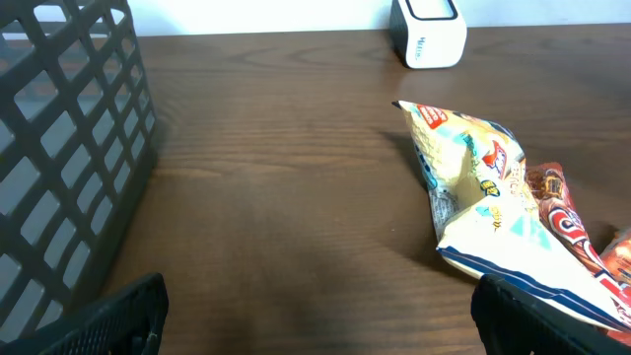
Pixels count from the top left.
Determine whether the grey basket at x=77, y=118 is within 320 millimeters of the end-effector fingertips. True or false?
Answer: True.
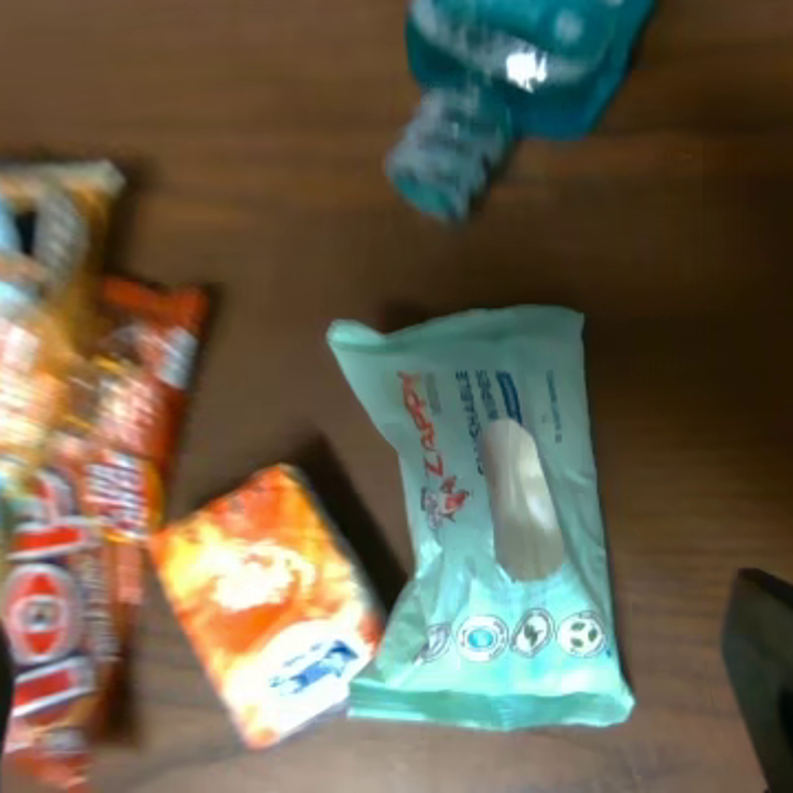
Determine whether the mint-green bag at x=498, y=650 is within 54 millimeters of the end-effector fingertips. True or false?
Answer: False.
